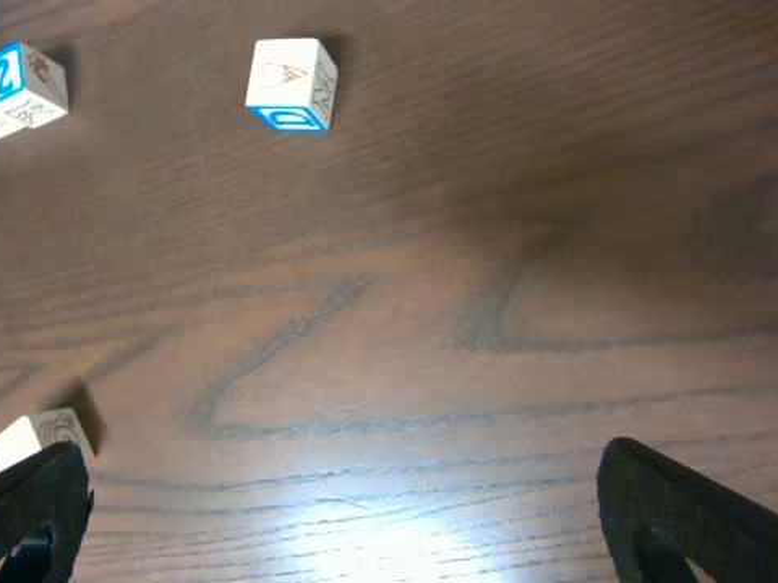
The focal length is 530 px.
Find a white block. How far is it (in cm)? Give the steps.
Pixel: (292, 88)
Opposite edges: (288, 131), (294, 38)
Size in the image = √((294 − 288)² + (131 − 38)²) = 93 px
Real size ≈ 3.9 cm
Depth = focal length × real size / size in the image = 530 × 3.9 / 93 = 22.2 cm
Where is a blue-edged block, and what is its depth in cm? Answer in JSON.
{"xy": [287, 119], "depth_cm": 23.7}
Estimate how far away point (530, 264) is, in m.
0.21
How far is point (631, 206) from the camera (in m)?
0.20
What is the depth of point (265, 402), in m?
0.24
